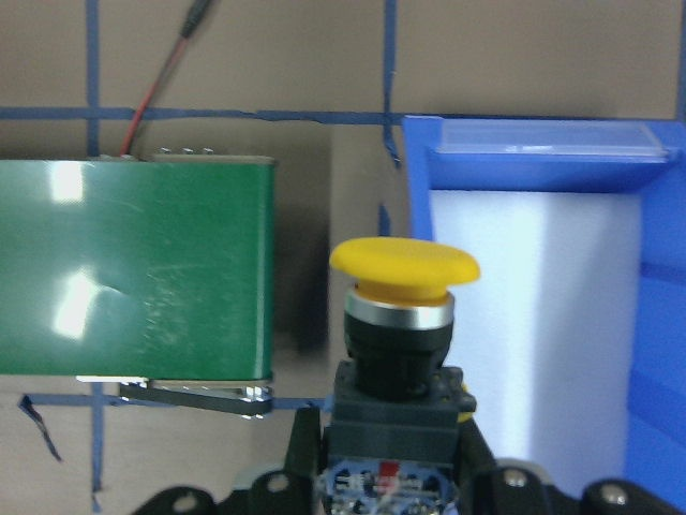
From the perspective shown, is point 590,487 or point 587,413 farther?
point 587,413

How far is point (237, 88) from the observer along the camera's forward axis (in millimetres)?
402

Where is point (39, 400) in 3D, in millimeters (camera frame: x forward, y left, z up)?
(425, 262, -123)

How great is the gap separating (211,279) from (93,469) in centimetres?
22.7

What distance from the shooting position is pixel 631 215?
378 millimetres

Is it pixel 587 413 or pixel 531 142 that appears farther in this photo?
pixel 587 413

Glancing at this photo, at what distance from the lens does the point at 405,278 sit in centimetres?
13.7

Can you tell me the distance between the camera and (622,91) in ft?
1.320

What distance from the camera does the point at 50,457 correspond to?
43.0 cm

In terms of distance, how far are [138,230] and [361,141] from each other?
0.184m

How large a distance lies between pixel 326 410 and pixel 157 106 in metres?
0.340

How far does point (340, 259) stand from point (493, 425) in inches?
11.92

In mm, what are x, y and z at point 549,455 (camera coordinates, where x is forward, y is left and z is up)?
(395, -162, -157)

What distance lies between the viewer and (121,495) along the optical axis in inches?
17.03

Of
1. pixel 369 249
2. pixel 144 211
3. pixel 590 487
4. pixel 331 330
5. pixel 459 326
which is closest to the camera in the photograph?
pixel 590 487

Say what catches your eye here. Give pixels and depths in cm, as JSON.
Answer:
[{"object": "yellow-capped button", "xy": [404, 311], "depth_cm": 13.6}]

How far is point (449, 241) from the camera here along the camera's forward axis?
1.245ft

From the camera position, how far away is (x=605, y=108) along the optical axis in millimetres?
404
